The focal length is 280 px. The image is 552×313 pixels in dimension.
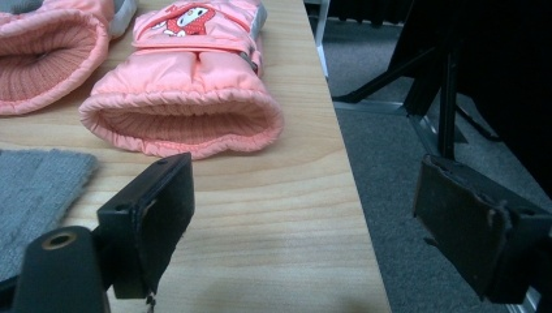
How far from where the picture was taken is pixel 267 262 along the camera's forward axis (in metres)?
0.125

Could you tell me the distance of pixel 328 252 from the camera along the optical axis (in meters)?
0.130

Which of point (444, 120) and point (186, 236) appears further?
point (444, 120)

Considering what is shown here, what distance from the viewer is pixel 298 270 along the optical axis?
0.404 feet

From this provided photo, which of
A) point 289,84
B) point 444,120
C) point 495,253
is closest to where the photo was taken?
point 495,253

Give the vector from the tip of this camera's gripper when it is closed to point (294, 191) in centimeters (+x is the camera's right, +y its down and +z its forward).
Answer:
(0.2, 1.2, 4.1)

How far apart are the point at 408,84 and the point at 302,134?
145.6 centimetres

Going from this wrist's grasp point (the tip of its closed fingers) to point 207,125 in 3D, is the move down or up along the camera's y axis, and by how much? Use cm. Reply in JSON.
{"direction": "up", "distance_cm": 2.3}

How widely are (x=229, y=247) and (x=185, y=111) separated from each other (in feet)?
0.226

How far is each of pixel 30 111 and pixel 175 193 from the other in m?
0.159

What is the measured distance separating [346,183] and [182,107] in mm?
97

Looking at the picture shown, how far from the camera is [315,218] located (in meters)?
0.143

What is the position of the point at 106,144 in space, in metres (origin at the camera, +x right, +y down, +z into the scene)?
(-0.100, -0.007, 0.165)

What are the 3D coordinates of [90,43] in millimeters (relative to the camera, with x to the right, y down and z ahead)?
(-118, -72, 179)

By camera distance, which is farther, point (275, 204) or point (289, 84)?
point (289, 84)

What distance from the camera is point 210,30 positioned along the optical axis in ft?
0.602

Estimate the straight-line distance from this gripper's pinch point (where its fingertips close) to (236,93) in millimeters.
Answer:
49

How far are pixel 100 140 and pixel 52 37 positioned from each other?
71 millimetres

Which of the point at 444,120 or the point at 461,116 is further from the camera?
the point at 461,116

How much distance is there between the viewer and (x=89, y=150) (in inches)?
6.32

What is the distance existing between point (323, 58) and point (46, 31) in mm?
1515

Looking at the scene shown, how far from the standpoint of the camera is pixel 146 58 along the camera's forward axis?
15.3cm

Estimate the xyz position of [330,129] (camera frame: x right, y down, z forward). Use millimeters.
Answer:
(37, -18, 193)

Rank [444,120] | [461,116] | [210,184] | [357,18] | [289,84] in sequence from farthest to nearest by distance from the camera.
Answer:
[357,18] > [461,116] > [444,120] > [289,84] > [210,184]

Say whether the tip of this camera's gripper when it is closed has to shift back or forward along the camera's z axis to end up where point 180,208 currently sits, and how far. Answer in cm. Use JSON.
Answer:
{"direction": "back", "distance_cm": 3.0}

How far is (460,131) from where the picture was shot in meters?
1.232

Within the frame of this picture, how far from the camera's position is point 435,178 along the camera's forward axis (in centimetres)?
8.1
